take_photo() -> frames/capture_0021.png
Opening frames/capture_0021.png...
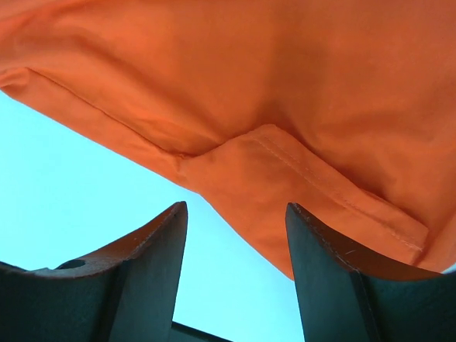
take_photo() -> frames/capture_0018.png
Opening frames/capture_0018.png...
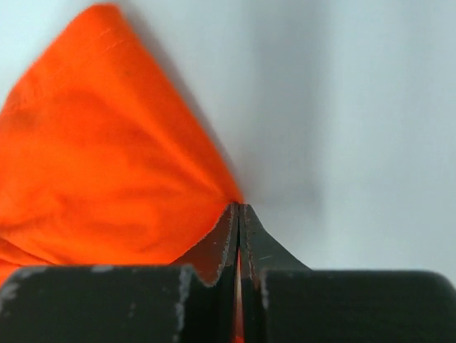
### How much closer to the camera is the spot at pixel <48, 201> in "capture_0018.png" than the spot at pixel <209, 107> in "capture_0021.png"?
53 mm

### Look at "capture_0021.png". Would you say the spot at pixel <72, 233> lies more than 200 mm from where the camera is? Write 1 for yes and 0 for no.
1

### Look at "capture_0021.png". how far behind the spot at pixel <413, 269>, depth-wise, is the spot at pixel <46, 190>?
264 mm

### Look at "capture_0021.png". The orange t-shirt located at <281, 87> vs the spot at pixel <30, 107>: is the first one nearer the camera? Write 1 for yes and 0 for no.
1

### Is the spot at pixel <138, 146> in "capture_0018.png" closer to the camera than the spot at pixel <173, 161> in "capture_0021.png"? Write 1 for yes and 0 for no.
1

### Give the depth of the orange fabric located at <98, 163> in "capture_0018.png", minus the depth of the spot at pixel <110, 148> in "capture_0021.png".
-110 mm

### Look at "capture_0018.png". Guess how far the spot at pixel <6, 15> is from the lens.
178 mm

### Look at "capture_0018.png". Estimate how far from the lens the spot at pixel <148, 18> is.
151 mm

